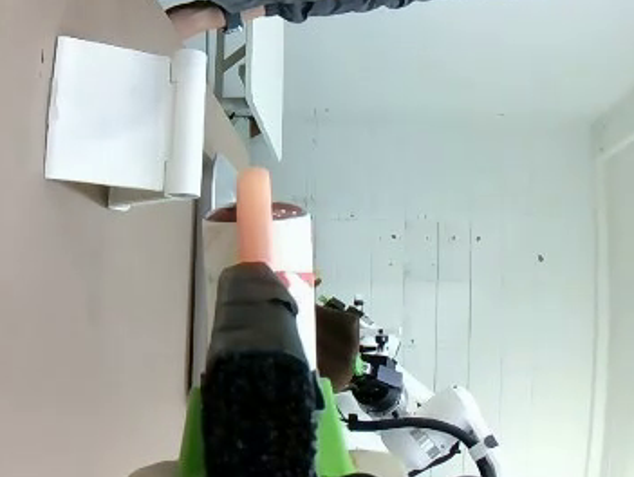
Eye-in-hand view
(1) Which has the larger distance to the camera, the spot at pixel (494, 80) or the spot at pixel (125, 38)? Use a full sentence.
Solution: Between the spot at pixel (494, 80) and the spot at pixel (125, 38), the more distant from the lens is the spot at pixel (494, 80).
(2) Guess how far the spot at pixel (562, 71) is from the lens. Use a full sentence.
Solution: The distance from the camera to the spot at pixel (562, 71) is 387 cm.
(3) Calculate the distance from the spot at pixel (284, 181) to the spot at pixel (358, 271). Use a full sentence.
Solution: The spot at pixel (284, 181) and the spot at pixel (358, 271) are 87 cm apart.
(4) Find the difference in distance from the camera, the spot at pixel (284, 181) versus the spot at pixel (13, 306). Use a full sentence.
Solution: Subtracting the depth of the spot at pixel (13, 306) from that of the spot at pixel (284, 181) gives 449 cm.
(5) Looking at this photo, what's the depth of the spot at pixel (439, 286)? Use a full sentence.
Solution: As far as I can tell, the spot at pixel (439, 286) is 456 cm from the camera.
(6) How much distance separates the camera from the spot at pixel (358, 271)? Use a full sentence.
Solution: Seen from the camera, the spot at pixel (358, 271) lies at a depth of 467 cm.
